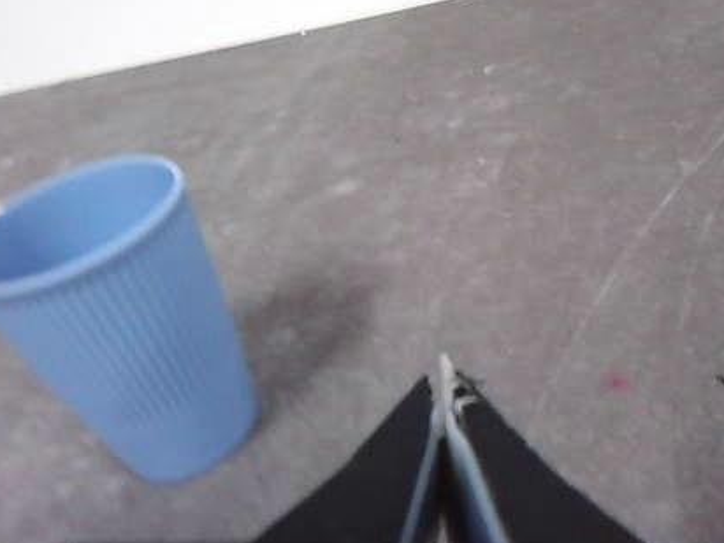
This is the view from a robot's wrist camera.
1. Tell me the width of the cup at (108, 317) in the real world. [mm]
roughly 70 mm
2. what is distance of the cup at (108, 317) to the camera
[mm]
roughly 258 mm
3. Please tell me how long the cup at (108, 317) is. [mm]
roughly 126 mm
